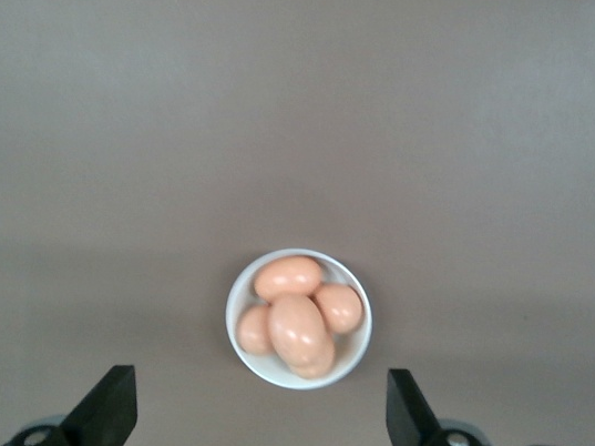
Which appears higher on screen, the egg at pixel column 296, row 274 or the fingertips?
The egg at pixel column 296, row 274.
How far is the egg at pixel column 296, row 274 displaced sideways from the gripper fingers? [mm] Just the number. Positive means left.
-15
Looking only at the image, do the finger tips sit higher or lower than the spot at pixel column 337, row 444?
Higher.
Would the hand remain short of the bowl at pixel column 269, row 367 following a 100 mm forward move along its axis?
Yes.
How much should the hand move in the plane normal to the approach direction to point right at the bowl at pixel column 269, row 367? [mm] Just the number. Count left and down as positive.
7, 88
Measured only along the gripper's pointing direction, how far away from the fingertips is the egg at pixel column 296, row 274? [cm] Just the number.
19.4
